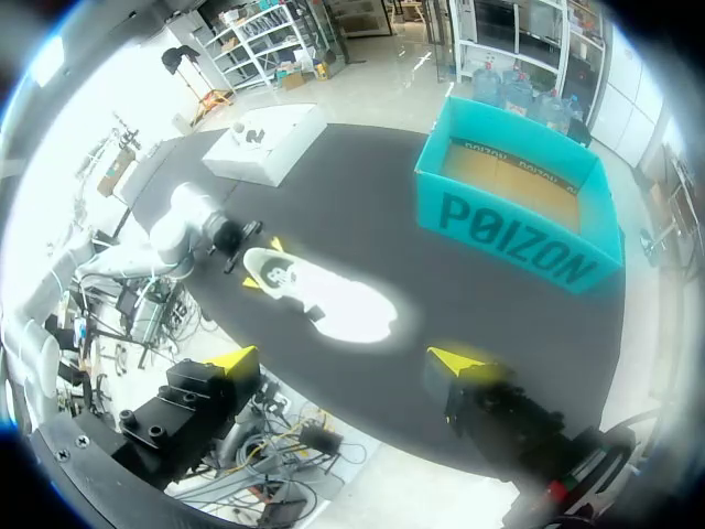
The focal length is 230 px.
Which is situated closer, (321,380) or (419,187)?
(419,187)

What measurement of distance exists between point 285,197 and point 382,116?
184.2cm

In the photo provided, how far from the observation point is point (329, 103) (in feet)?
7.136

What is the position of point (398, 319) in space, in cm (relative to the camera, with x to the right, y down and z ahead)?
(9.5, 9.3, 40.2)

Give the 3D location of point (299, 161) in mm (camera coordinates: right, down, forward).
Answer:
(-136, -315, 636)

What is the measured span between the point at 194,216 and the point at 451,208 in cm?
56.6

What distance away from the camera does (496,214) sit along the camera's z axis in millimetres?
294

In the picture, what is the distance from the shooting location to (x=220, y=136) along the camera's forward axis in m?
0.934

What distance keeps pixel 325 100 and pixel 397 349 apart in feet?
9.198

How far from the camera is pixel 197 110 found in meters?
3.168

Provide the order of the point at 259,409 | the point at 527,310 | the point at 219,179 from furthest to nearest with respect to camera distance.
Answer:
the point at 259,409, the point at 219,179, the point at 527,310

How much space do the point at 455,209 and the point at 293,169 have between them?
1.568ft

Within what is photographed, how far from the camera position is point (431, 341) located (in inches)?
14.61

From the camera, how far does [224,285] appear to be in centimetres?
54.3

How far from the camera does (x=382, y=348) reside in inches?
15.37

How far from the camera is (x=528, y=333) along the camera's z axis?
0.317 m

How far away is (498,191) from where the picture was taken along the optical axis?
1.390ft

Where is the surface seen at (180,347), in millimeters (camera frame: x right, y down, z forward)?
(-1330, 650, 1454)

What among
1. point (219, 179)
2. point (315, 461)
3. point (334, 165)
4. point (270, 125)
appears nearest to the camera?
point (334, 165)

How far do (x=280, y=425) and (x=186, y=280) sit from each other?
85.8 centimetres

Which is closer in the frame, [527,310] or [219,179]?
[527,310]

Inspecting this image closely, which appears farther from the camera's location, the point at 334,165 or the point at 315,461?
the point at 315,461

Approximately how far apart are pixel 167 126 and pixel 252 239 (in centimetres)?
457.3
